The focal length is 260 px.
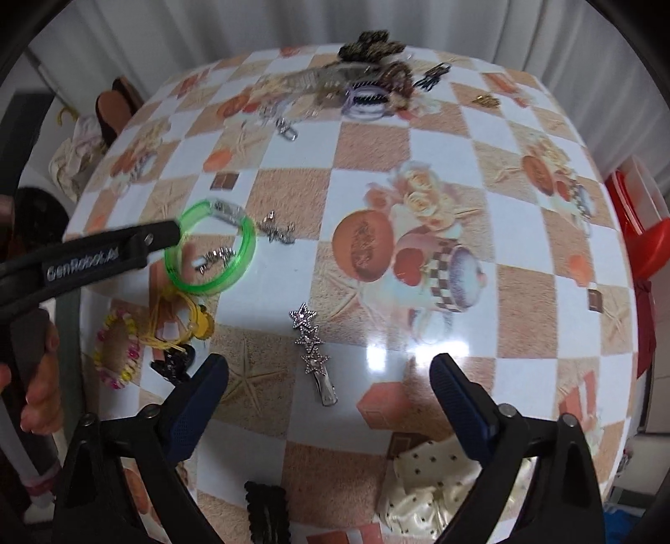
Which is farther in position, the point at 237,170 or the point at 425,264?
the point at 237,170

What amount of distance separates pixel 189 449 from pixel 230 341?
101 mm

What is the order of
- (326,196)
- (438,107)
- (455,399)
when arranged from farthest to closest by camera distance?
1. (438,107)
2. (326,196)
3. (455,399)

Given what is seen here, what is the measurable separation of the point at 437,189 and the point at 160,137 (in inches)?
13.32

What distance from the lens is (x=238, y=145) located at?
216 millimetres

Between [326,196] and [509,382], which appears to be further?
[326,196]

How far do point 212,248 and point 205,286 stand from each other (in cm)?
3.5

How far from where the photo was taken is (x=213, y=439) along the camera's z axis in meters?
0.14

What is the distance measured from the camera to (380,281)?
162mm

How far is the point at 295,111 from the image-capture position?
22.4 centimetres

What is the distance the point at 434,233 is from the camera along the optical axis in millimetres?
168

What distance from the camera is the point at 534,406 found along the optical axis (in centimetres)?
12.3

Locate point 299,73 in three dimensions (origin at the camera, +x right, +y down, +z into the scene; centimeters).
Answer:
(-3.1, -22.9, 20.7)

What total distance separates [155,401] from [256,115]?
0.29m

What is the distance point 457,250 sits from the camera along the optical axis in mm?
162

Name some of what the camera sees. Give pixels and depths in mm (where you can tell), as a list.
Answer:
- black clip (268, 515)
- silver star hair clip (312, 352): 153 mm
- cream polka-dot bow (431, 490): 89 mm
- red container (641, 226)

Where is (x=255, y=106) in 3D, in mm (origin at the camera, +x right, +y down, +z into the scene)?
(-84, -207, 236)

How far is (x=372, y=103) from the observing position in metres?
0.21
